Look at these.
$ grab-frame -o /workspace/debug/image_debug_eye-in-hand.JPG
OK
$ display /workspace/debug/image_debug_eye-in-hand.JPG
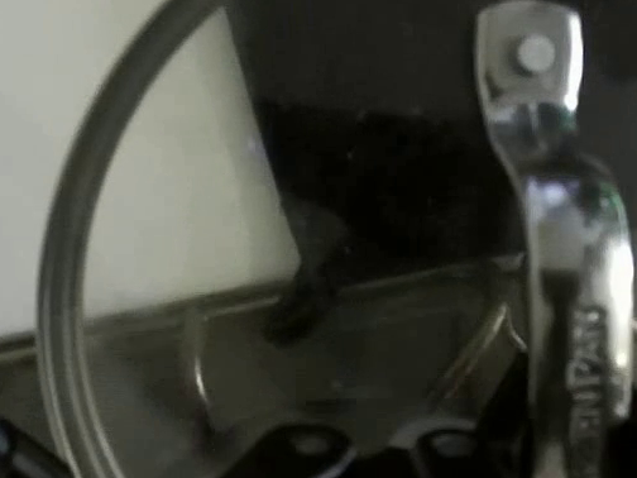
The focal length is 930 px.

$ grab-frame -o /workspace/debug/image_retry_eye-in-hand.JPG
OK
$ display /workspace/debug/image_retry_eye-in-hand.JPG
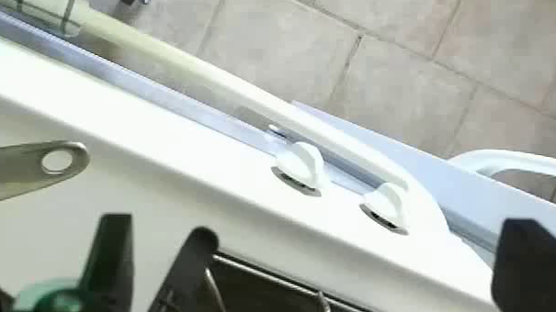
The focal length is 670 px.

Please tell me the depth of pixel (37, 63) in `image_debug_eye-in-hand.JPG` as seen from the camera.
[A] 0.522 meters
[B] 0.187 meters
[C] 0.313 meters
[C]

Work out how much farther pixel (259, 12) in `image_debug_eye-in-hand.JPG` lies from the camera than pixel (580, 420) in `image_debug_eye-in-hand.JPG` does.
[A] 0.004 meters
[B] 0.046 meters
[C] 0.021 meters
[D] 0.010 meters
[B]

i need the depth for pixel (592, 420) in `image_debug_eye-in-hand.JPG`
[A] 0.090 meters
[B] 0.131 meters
[B]

